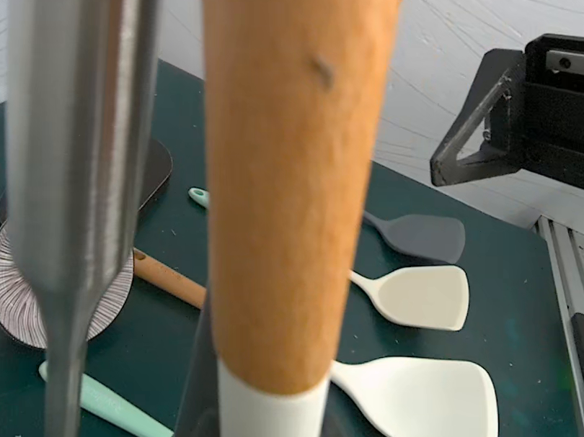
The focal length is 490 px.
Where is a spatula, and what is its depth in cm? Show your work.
Position in the image: (428, 401)
Opposite edges: (356, 404), (496, 414)
Apparent size = √((496 − 356)² + (414 − 404)²) = 140 px
True size ≈ 10.7 cm
Depth = focal length × true size / apparent size = 490 × 10.7 / 140 = 37.5 cm
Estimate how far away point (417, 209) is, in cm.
67.3
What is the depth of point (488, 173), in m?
0.26
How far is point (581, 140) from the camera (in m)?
0.25
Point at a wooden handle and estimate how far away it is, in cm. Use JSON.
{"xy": [150, 268], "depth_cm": 44.4}
